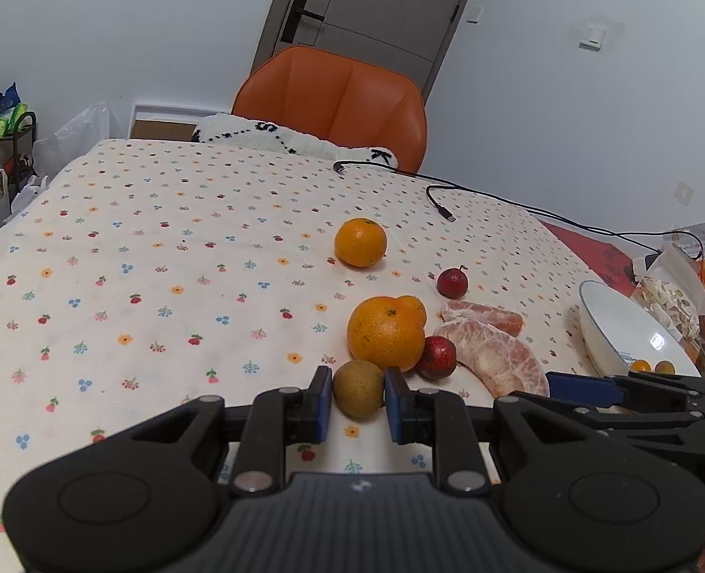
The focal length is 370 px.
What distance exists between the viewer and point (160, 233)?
233mm

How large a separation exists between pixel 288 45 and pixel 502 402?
1.665 metres

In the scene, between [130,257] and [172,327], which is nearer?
[172,327]

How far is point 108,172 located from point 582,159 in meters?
1.219

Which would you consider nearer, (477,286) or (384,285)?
(384,285)

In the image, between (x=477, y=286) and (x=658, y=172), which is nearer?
(x=477, y=286)

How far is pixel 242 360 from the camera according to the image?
0.173 m

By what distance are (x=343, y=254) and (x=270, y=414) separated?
18.7 centimetres

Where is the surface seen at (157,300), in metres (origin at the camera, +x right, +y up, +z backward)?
(-0.109, -0.008, -0.183)

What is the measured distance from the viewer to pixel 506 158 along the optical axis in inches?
49.22

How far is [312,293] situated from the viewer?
23.5cm

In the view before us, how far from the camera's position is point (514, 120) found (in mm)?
1199

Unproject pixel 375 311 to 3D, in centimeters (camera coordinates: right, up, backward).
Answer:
(1.2, -1.3, -18.6)

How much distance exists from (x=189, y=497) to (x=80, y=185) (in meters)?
0.315

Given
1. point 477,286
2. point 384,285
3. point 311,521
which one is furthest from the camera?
point 477,286

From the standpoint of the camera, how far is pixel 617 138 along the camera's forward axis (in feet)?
2.689

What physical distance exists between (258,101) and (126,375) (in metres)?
0.798

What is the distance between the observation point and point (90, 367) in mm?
134

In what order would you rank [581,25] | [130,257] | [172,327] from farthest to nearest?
[581,25] → [130,257] → [172,327]

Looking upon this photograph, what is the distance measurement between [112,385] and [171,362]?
1.28 inches

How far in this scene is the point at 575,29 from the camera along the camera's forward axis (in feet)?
2.871

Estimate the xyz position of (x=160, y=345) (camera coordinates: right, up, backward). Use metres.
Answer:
(-0.095, -0.029, -0.161)

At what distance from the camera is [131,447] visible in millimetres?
62
